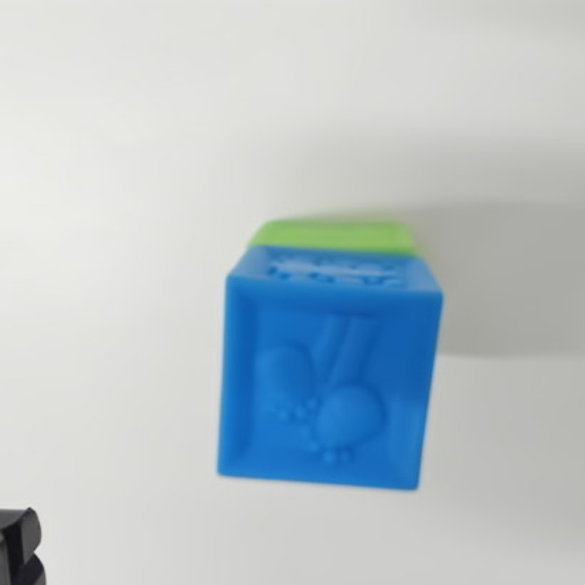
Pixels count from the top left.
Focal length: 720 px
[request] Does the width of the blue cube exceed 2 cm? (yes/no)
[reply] yes
